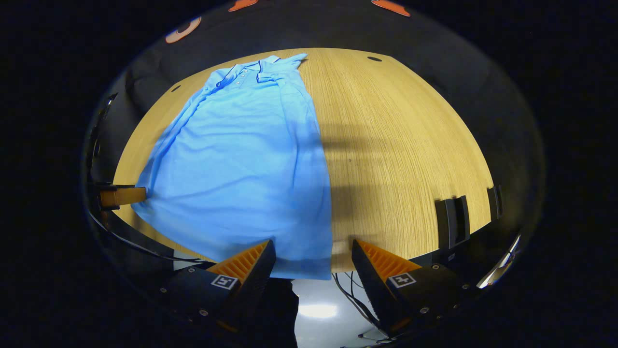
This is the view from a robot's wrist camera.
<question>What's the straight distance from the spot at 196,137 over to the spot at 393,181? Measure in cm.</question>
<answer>29.2 centimetres.</answer>
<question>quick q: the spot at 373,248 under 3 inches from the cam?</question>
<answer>No.</answer>
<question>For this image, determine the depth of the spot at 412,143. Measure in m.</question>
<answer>0.178 metres.</answer>
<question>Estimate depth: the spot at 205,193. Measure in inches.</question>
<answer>6.1 inches.</answer>
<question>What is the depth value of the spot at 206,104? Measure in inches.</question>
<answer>9.0 inches.</answer>
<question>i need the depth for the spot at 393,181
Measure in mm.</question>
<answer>158 millimetres.</answer>
